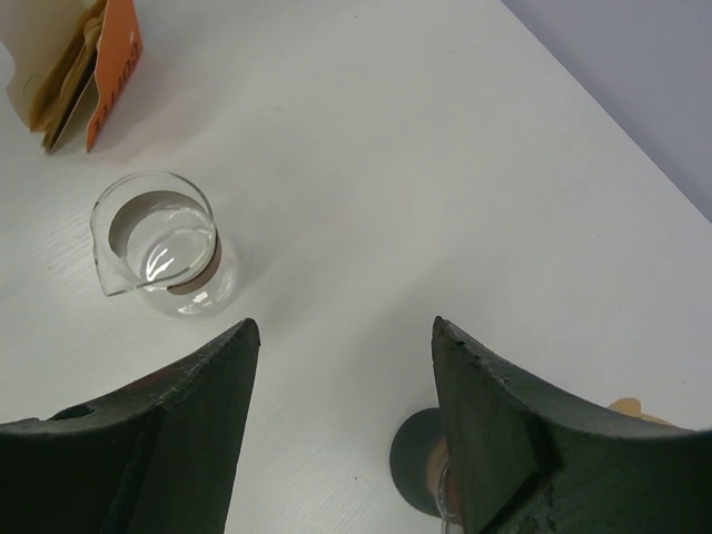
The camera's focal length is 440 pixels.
[INFO] the surface at (161, 131) distance to camera (millimeters): 414
[INFO] closest between the surface at (559, 325) and the surface at (235, 464): surface at (235, 464)
[INFO] lens-to-surface at (290, 151) distance (millimeters): 434
[INFO] the surface at (234, 268) distance from lens (millimeters): 398
[INFO] measured distance the surface at (235, 464) to the surface at (290, 151) (millimeters): 359
[INFO] camera-to-surface at (507, 317) distance (millimeters): 436
[INFO] the surface at (503, 340) depth (millimeters): 430
